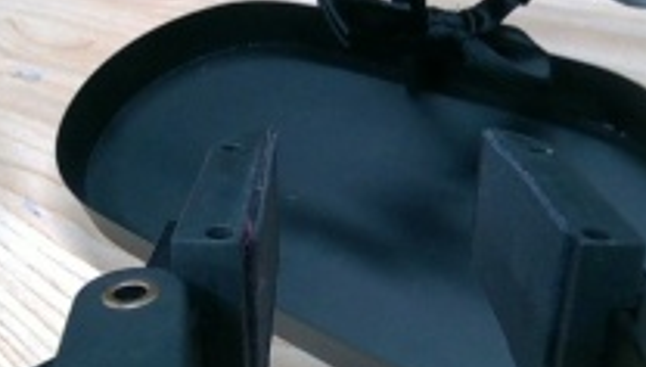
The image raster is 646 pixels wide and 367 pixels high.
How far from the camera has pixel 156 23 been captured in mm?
433

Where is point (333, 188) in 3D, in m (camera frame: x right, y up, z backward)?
(0.005, -0.002, -0.299)

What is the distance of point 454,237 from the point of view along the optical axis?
267 mm

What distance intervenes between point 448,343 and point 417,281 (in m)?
0.03

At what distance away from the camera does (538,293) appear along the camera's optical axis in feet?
0.27

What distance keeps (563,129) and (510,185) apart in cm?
21.7

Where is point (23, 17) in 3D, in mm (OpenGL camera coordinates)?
(-215, 119, -479)

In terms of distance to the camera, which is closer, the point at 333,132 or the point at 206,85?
the point at 333,132

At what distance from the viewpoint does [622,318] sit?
74 millimetres

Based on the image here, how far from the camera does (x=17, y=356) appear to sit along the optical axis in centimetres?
27.8

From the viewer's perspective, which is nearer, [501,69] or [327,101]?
[501,69]

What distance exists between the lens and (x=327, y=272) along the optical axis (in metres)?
0.27

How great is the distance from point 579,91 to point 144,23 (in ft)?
0.92

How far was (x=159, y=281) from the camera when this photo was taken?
0.236 ft

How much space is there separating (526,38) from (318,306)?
0.449 ft

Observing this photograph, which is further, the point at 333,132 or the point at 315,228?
the point at 333,132

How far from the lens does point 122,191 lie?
32.9 cm
